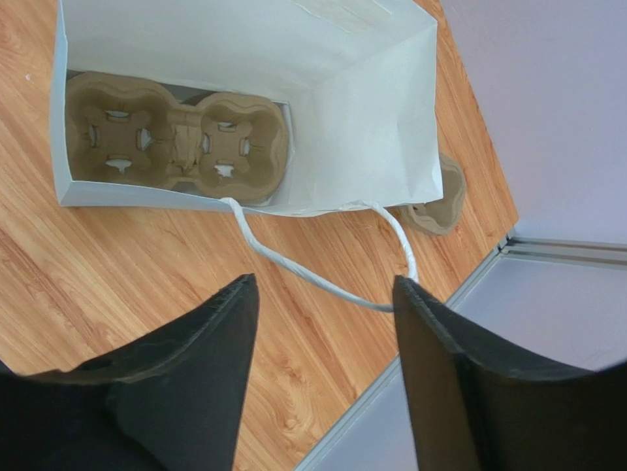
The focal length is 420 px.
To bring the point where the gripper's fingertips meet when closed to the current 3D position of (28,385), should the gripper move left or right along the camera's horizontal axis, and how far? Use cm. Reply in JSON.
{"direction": "left", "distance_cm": 3.1}

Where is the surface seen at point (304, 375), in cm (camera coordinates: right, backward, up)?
(-1.2, -54.2, -18.0)

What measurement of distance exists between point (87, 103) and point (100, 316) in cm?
20.0

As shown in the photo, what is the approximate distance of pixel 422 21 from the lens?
0.27 meters

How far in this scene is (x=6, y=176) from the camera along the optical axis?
1.223 ft

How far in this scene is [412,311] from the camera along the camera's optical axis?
0.11 meters

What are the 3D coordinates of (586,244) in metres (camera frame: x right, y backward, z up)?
(0.458, -0.686, -0.016)

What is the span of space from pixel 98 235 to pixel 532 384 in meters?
0.43

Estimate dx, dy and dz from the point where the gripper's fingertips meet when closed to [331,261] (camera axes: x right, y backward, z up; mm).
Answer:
(20, -405, -17)

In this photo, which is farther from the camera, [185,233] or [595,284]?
[595,284]

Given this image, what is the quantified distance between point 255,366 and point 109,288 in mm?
189

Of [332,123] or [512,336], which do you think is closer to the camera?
[332,123]

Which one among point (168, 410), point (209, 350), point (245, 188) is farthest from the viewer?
point (245, 188)

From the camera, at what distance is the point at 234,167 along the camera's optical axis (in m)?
0.45

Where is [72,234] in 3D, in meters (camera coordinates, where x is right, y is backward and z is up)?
(-0.226, -0.401, 0.001)

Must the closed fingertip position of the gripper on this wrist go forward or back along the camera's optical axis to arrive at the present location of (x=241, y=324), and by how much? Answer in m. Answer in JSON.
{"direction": "back", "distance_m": 0.032}

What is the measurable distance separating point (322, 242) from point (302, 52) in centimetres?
25.5

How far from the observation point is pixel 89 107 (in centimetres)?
38.4

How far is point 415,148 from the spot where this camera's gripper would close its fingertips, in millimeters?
165

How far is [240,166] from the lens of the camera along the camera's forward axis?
18.00 inches

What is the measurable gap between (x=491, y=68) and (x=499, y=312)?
1.279ft

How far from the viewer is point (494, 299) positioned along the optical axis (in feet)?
2.37

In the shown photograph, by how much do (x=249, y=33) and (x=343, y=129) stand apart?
0.349 feet

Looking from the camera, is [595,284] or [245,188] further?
[595,284]

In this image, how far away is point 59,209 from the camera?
39.4 centimetres

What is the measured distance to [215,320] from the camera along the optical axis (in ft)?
0.33

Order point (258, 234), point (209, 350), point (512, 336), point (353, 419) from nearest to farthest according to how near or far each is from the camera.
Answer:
point (209, 350), point (258, 234), point (353, 419), point (512, 336)
